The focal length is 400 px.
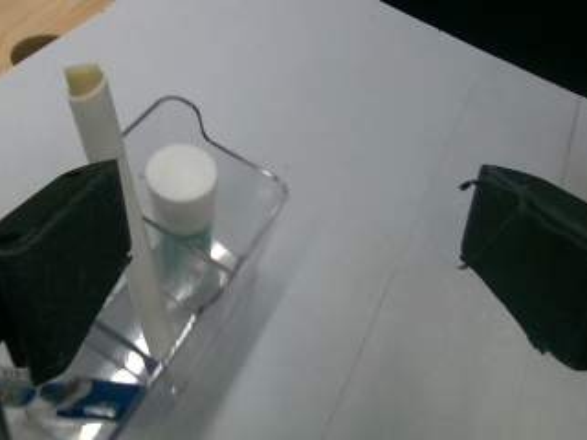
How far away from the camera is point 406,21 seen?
40.3 centimetres

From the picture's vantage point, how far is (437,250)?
0.27 meters

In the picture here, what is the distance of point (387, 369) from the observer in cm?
22.4

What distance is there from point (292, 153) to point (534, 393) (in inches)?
8.26

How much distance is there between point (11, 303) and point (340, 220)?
22.0 centimetres

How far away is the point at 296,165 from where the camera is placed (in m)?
0.28

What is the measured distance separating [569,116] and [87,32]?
0.42 meters

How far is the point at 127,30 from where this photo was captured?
316 mm

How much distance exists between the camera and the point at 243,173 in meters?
0.17

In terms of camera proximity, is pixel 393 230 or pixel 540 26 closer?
pixel 393 230

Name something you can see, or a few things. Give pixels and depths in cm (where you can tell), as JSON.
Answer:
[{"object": "small bottle", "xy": [184, 189], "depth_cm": 14.3}, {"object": "tray", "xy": [248, 228]}, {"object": "white tube", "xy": [105, 127], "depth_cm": 10.8}]

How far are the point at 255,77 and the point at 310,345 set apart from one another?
212 mm

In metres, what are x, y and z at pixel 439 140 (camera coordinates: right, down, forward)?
(0.116, -0.064, 0.325)

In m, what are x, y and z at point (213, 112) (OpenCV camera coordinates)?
(-0.059, -0.079, 0.291)

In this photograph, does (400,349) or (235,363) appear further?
(400,349)

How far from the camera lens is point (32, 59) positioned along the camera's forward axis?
0.919ft

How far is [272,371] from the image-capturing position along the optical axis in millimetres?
210

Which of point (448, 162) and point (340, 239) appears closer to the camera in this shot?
point (340, 239)
